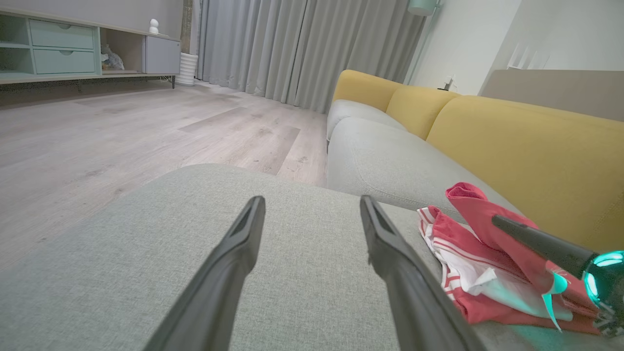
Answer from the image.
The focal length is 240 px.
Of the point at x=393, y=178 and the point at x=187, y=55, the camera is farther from the point at x=187, y=55.
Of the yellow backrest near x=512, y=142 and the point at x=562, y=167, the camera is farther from the yellow backrest near x=512, y=142.
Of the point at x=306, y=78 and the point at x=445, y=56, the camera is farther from the point at x=306, y=78.
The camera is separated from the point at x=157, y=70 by 2.15 m.
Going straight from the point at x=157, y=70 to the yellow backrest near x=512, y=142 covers 2.68 m.
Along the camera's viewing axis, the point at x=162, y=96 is 2.12 m out.
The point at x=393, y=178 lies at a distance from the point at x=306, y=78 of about 3.16 m.
